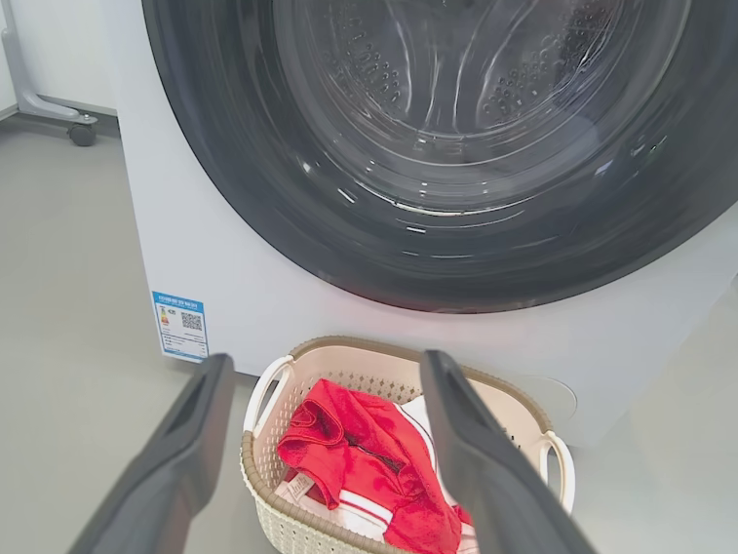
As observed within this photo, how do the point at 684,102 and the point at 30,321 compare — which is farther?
the point at 30,321

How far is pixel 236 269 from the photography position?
51.0cm

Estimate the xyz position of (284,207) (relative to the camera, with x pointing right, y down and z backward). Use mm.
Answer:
(-78, -65, -442)

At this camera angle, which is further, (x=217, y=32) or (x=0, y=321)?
(x=0, y=321)

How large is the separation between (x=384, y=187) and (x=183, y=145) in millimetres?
187

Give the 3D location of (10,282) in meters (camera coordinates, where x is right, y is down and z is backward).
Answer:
(-0.488, 0.005, -0.597)

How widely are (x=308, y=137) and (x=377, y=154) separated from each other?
65mm

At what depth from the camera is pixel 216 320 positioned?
556 mm

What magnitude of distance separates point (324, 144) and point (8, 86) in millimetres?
940

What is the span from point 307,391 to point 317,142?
25.7 centimetres

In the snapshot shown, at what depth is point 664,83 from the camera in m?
0.36

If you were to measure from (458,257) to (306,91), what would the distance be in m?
0.20

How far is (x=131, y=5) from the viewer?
1.170 ft

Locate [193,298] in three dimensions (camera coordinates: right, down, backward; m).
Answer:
(-0.205, 0.025, -0.542)

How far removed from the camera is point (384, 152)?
1.467 feet

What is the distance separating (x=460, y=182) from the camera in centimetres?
44.8

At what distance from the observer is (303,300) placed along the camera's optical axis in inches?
20.64

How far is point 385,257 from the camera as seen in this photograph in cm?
46.0

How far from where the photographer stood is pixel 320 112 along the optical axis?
0.43 m

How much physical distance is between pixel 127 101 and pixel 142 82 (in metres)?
0.03
